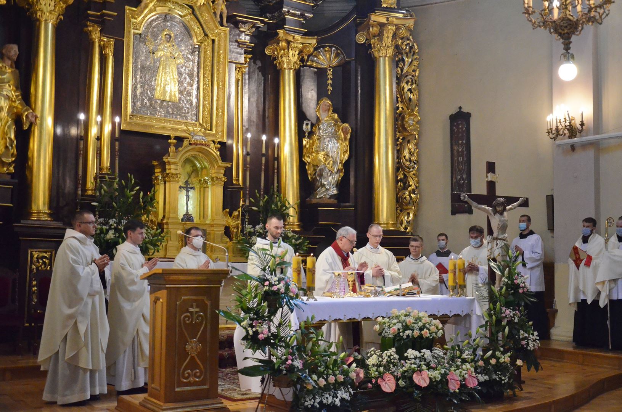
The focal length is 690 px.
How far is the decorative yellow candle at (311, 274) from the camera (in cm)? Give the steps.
Opposite edges: (311, 255), (310, 290)
Actual size ~ 30.9 cm
Apparent size = sqrt((311 - 310)**2 + (290 - 255)**2) = 35 px
Depth = focal length * actual size / apparent size = 690 * 30.9 / 35 = 609.2 cm
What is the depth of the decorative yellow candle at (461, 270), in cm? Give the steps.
Opposite edges: (461, 257), (461, 287)
Actual size ~ 30.2 cm
Apparent size = 287 - 257 = 30 px
Depth = focal length * actual size / apparent size = 690 * 30.2 / 30 = 694.6 cm
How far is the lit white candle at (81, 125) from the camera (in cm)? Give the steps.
Opposite edges: (81, 112), (81, 136)
Actual size ~ 32.7 cm
Apparent size = 136 - 112 = 24 px
Depth = focal length * actual size / apparent size = 690 * 32.7 / 24 = 940.1 cm
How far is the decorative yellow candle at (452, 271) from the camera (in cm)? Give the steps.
Opposite edges: (452, 258), (452, 286)
Actual size ~ 28.6 cm
Apparent size = 286 - 258 = 28 px
Depth = focal length * actual size / apparent size = 690 * 28.6 / 28 = 704.8 cm
